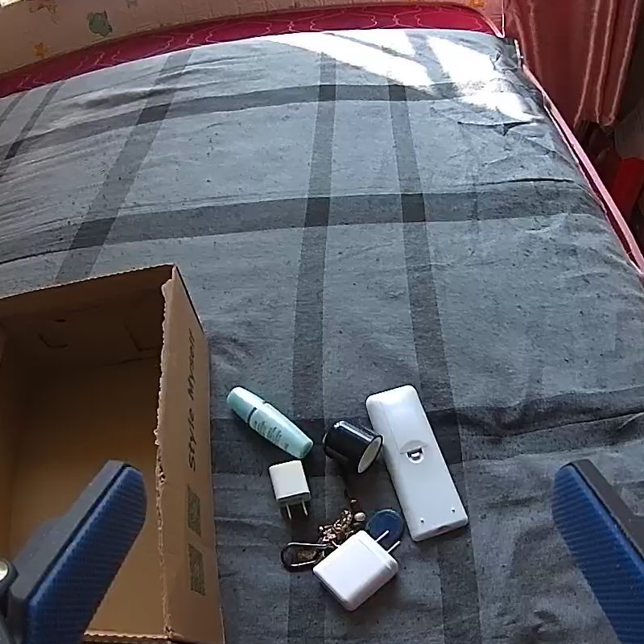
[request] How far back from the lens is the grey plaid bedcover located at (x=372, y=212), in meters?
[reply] 0.59 m.
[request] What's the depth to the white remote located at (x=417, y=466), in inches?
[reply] Maybe 15 in.
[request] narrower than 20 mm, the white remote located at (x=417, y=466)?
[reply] no
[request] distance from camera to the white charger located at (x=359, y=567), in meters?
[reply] Its depth is about 0.33 m.
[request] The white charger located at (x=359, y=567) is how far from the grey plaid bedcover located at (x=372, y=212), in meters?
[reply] Just about 0.41 m.
